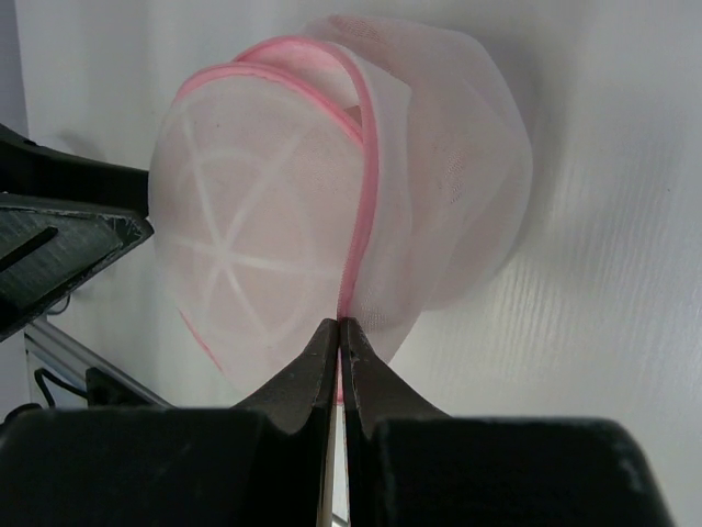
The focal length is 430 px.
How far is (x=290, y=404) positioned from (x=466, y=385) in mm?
213

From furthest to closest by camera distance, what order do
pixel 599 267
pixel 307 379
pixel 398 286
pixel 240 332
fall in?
pixel 599 267 > pixel 240 332 > pixel 398 286 > pixel 307 379

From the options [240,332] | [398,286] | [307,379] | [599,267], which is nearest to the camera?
[307,379]

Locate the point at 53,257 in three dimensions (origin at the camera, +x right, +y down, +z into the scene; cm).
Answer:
(-12.8, -0.4, 18.2)

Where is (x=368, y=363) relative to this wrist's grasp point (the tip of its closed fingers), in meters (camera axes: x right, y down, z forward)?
(0.008, 0.002, -0.049)

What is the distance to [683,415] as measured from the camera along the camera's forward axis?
0.21 meters

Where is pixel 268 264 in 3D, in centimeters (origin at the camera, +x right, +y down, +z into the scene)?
(-3.4, -0.1, 17.5)

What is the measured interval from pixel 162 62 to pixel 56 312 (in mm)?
389

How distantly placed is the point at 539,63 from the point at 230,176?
0.16 m

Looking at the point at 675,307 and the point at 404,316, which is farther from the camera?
the point at 675,307

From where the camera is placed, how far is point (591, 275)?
0.22m

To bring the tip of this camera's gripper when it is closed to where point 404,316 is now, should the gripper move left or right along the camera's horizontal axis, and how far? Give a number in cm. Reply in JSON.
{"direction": "right", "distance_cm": 2.4}

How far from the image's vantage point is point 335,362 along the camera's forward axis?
10.6 centimetres

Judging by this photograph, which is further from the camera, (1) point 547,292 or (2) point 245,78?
(1) point 547,292

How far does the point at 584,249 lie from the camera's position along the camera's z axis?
217mm

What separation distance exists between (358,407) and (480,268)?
18.5cm

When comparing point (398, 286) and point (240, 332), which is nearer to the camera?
point (398, 286)

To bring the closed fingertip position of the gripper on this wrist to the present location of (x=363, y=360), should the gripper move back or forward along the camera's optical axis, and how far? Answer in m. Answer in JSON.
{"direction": "back", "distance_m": 0.047}

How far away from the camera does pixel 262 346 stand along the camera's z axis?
0.604 feet

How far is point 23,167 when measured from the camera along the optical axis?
0.733 ft

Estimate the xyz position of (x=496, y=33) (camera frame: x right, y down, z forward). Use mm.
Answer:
(75, -121, 220)

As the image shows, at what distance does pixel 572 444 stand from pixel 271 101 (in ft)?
0.53

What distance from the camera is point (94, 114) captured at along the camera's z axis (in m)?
0.45

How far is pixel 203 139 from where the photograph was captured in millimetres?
189

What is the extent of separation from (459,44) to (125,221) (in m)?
0.18

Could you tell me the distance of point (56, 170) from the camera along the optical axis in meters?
0.23

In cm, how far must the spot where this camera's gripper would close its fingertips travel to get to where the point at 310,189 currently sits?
5.1
